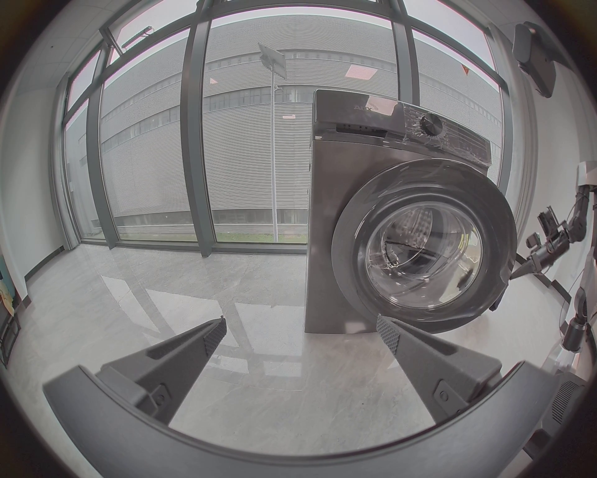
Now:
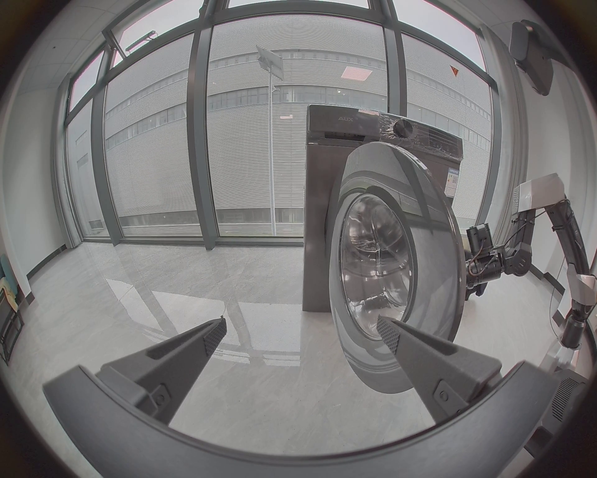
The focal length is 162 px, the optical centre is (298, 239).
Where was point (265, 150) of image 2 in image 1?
[267, 151]
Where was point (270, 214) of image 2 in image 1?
[271, 214]
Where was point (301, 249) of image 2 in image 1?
[304, 256]
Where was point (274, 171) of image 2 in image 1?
[276, 172]
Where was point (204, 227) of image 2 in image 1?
[199, 233]
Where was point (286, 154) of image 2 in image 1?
[289, 155]
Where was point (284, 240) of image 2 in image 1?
[285, 246]
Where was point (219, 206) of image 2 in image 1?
[219, 207]
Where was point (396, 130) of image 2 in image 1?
[424, 126]
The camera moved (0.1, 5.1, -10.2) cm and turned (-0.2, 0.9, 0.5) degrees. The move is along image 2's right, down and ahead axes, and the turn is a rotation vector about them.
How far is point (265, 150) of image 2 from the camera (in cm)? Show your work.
Same point in image 1: (267, 151)
Lens distortion: too large to triangulate
Estimated depth: about 109.8 cm
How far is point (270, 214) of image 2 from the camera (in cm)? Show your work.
Same point in image 1: (271, 214)
Lens distortion: small
With the camera's turn undone = (271, 214) rotated by (0.2, -0.9, -0.5) degrees = (268, 214)
Parallax in x = 268 - 270 = -2 px, too small to triangulate
Estimated depth: about 132.1 cm
